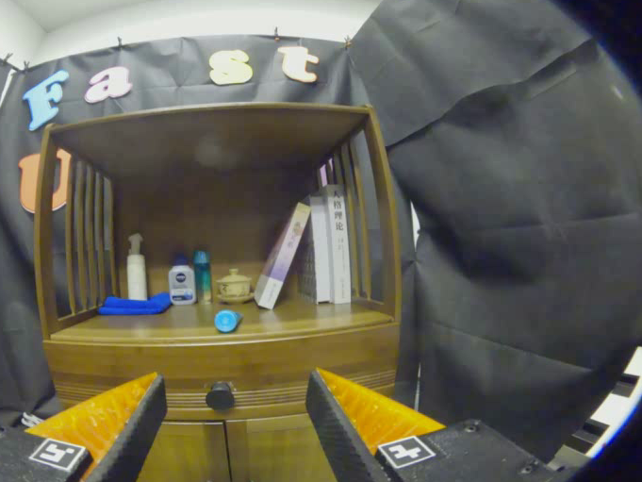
Depth check: is the point at (225, 174) in front of the closed drawer near (222, 363) from the camera's point of view? Reply YES or NO.
NO

What's the range from the camera to the point at (28, 146)? No need to be exact.
~76 cm

How far from the camera would you say the point at (255, 70) is? No need to be exact.
~122 cm

Depth order question: does the point at (266, 440) come after the point at (86, 183) going away from the camera? Reply YES or NO.
NO

Quick one: depth of the point at (307, 85)? No need to be exact.
~128 cm

Distance of the point at (458, 274) from camera < 50 cm? Reply YES or NO.
NO

Between the closed drawer near (222, 363) and the point at (225, 174), what's the distance? No need to be exact.
~58 cm

